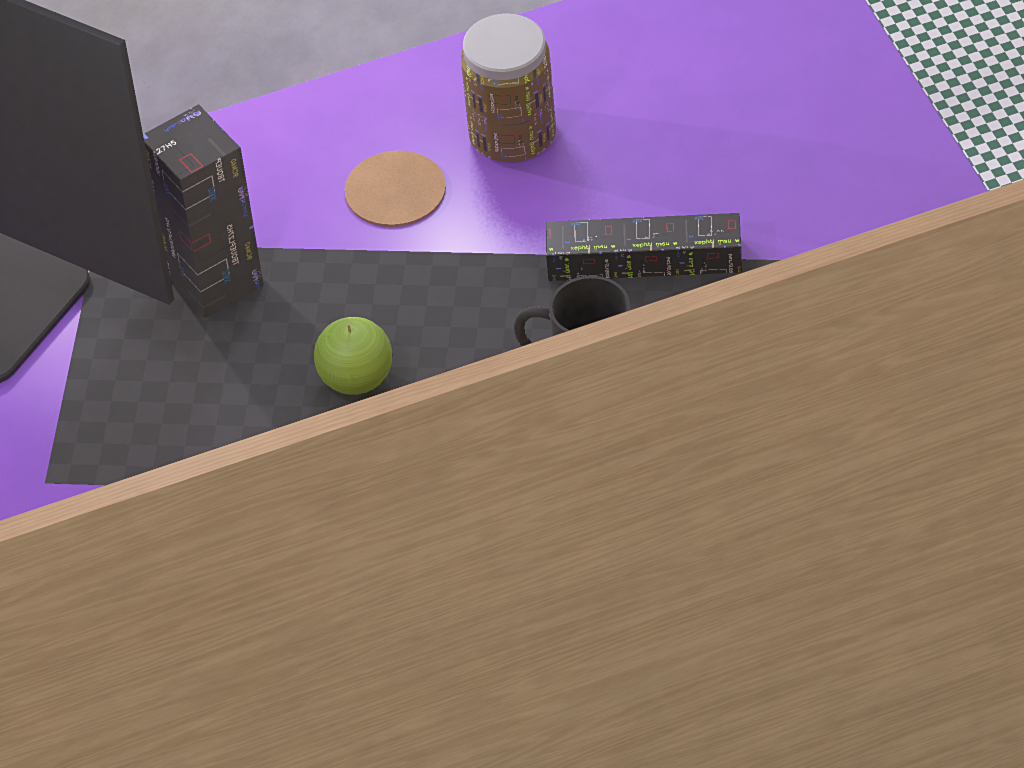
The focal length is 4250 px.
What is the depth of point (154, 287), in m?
3.894
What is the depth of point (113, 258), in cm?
389.7
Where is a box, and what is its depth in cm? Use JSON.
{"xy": [203, 210], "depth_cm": 396.3}
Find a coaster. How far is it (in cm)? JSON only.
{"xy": [395, 188], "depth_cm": 415.3}
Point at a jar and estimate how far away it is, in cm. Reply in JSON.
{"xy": [508, 88], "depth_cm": 408.5}
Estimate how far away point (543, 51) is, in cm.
409.1
